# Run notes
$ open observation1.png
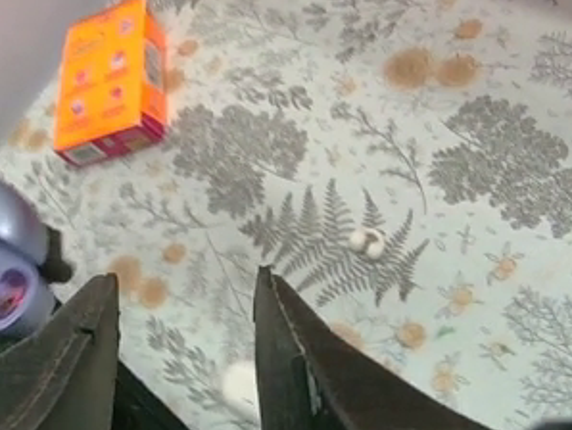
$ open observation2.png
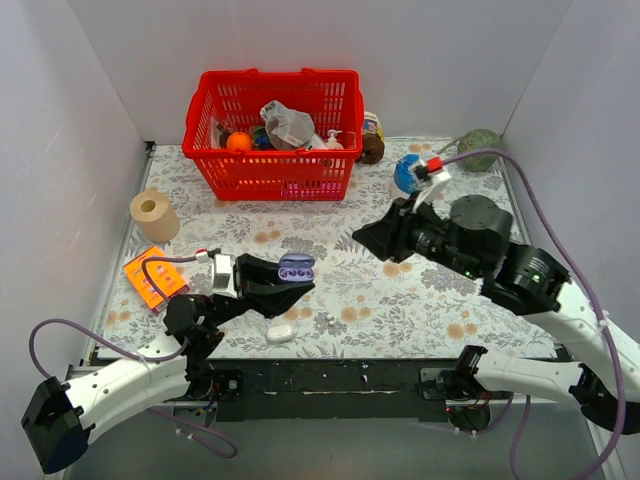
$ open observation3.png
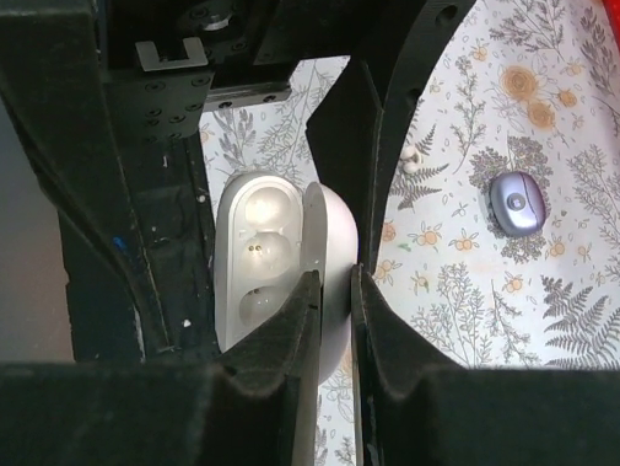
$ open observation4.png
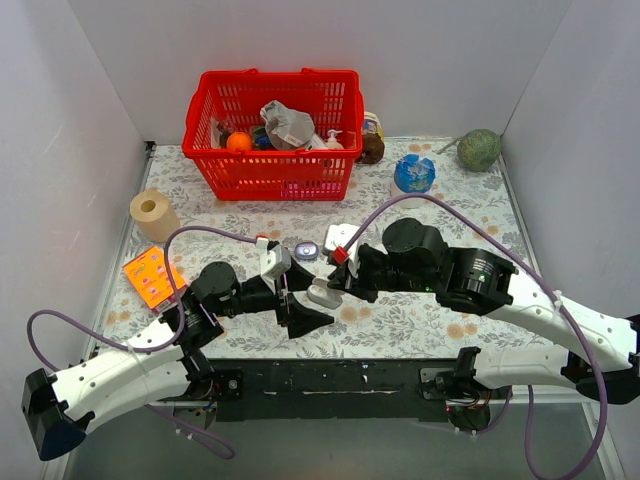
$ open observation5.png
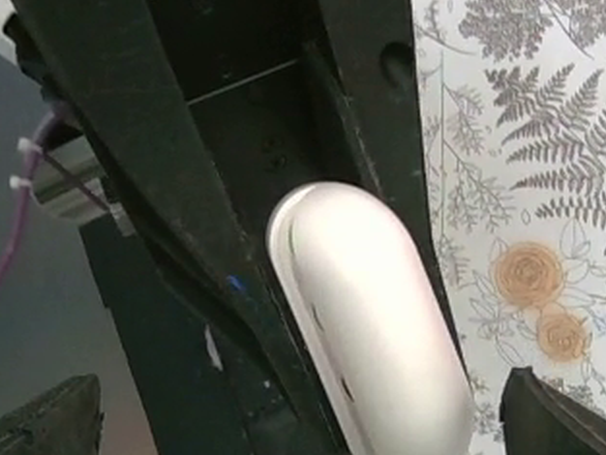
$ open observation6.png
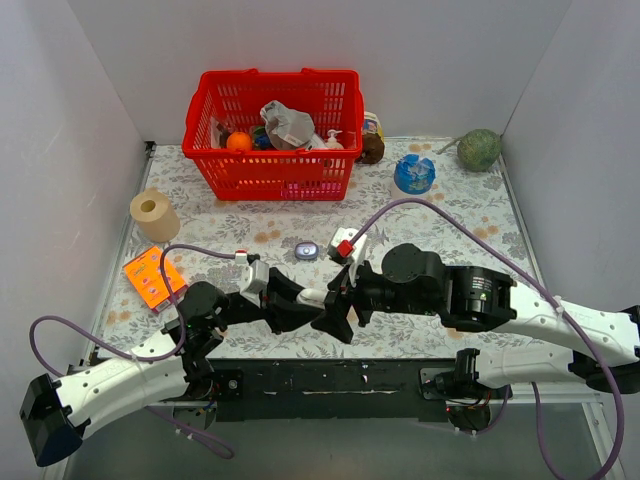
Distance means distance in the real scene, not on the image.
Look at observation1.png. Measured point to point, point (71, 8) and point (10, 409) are 85 cm apart.
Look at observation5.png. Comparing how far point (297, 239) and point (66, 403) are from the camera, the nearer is point (66, 403).
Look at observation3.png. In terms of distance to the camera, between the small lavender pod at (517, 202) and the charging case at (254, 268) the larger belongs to the small lavender pod.
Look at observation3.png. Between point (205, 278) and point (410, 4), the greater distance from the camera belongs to point (205, 278).
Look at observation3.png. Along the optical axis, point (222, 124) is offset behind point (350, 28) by 30 cm.
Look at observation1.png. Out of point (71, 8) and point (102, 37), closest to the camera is point (102, 37).
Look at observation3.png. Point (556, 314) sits 45 cm from the camera.
